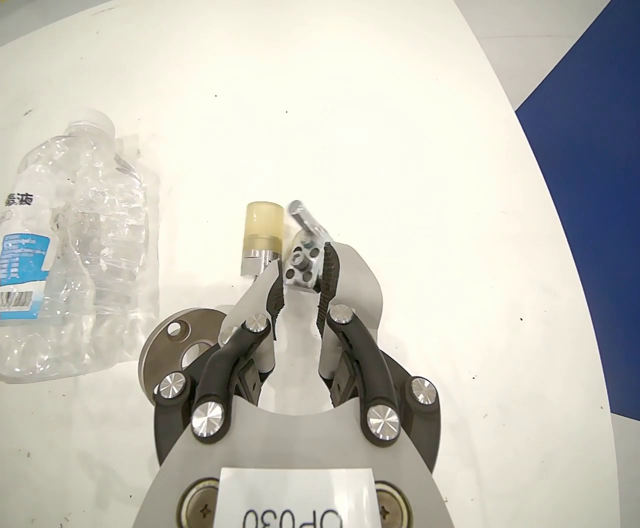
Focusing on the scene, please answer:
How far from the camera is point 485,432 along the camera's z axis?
146 mm

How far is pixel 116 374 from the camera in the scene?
0.565 feet

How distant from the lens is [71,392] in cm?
17.1

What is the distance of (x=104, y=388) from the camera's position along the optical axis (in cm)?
17.0

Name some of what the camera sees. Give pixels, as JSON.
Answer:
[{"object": "metal flange disc", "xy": [170, 345]}, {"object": "yellow-capped cylinder", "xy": [262, 227]}, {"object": "small metal block", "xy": [300, 262]}]
